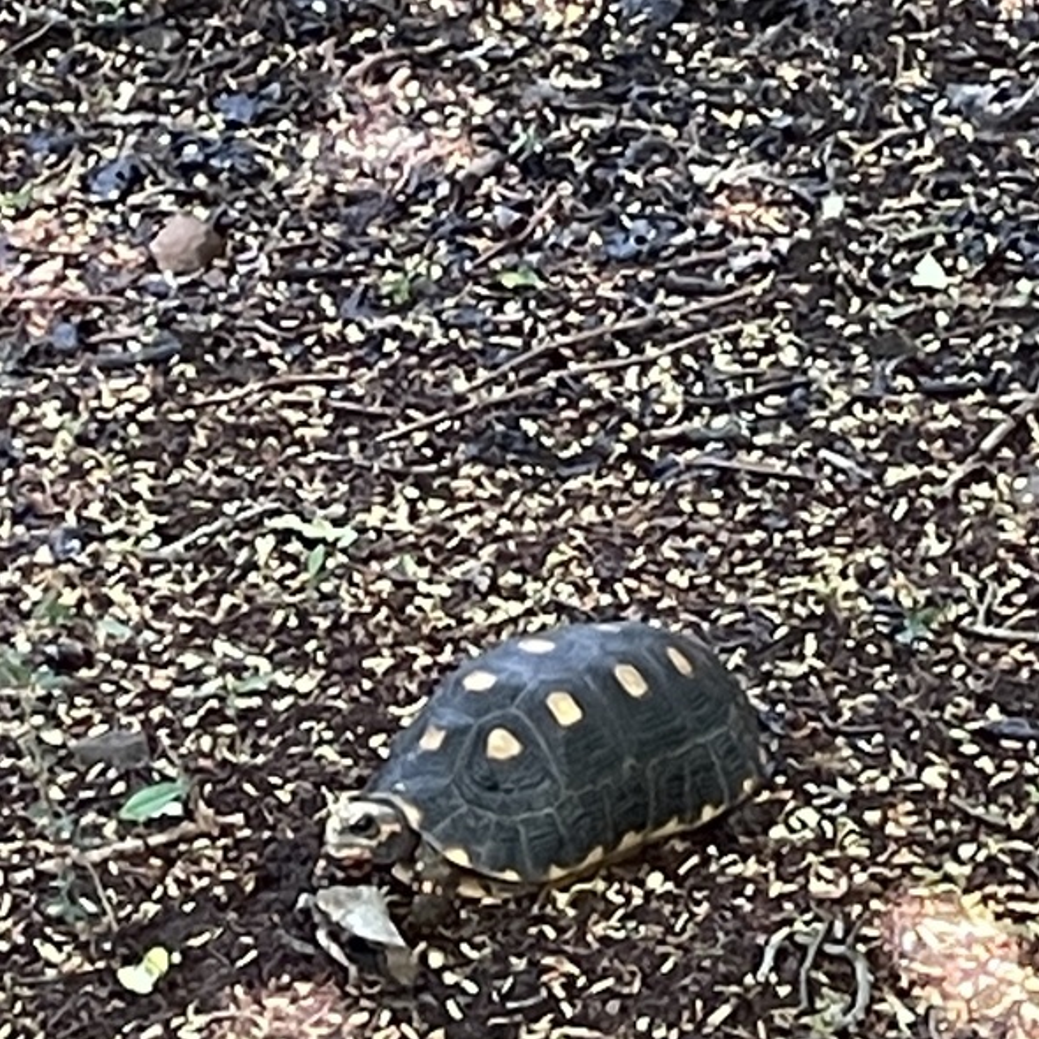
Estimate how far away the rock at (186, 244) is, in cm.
479.3
